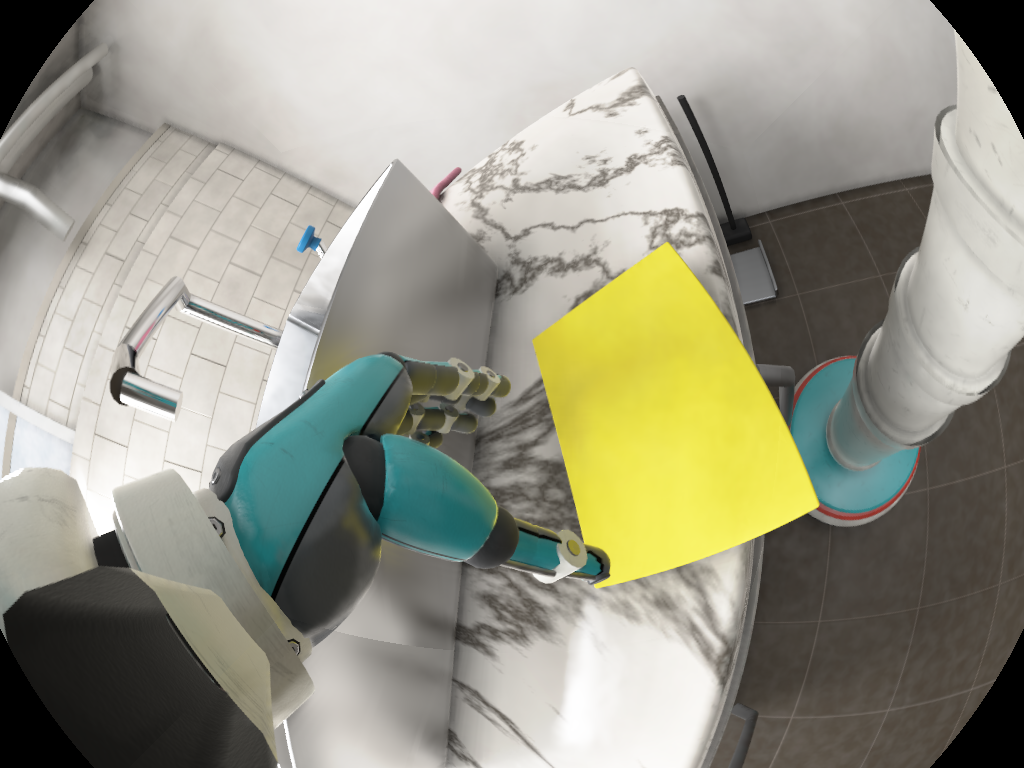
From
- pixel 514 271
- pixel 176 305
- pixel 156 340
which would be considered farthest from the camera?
pixel 156 340

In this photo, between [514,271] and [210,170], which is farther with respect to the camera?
[210,170]

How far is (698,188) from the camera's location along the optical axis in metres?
0.21

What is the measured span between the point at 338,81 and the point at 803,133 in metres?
1.30

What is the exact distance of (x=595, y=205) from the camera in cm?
23.1

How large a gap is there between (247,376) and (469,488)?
1.02 meters

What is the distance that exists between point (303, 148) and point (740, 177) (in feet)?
4.60

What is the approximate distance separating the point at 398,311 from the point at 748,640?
28.0cm

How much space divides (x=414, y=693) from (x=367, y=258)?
277mm

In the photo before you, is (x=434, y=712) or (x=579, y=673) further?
(x=434, y=712)

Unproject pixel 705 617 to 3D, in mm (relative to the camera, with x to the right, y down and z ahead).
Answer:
(83, 100, 106)

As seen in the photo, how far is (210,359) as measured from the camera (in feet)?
2.25

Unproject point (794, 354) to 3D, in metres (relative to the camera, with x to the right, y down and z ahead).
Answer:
(0.780, -0.081, 0.717)

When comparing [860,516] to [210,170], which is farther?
[210,170]

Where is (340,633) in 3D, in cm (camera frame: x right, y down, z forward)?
(-9.0, 13.0, 12.9)

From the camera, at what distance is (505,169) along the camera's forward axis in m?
0.36

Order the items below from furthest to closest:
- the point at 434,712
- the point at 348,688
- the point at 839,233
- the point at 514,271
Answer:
the point at 839,233 > the point at 514,271 > the point at 434,712 > the point at 348,688

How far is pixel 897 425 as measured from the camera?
0.20 meters

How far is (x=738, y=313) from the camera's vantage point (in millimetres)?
182

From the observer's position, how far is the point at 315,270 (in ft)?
1.12

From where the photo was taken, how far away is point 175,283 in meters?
0.30

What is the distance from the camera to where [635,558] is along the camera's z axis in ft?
0.36

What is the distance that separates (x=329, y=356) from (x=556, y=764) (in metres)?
0.27
